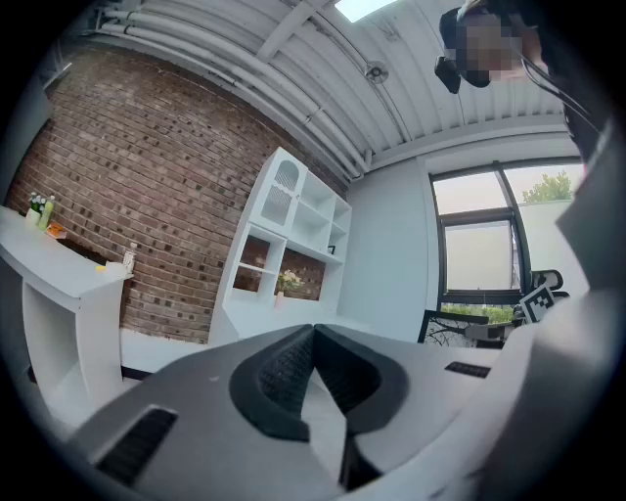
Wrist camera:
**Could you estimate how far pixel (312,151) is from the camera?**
Roughly 166.3cm from the viewpoint.

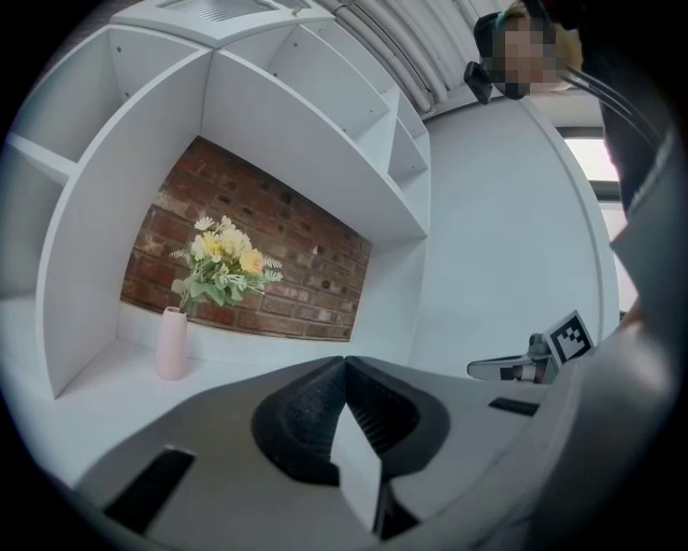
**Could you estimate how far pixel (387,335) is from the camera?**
Roughly 50.3cm from the viewpoint.

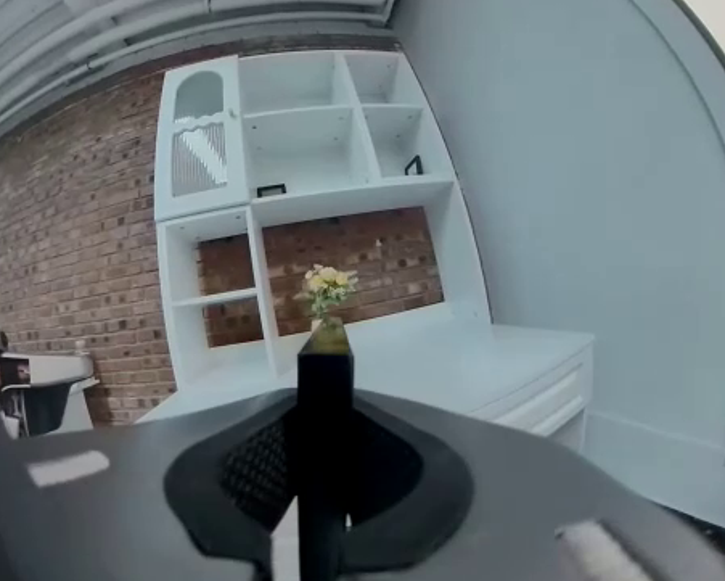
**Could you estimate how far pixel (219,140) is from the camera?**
Roughly 57.7cm from the viewpoint.

